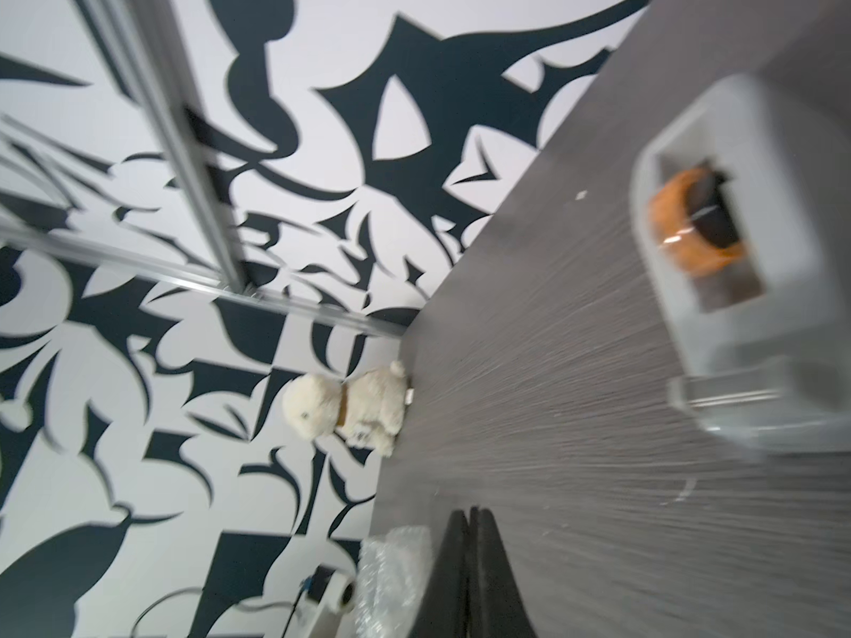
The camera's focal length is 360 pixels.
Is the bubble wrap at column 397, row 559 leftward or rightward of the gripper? Left, judging by the image.
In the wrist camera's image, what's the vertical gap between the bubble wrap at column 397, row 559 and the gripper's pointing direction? 0.236 m down.
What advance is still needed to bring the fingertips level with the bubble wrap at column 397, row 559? 0.137 m in the pointing direction.
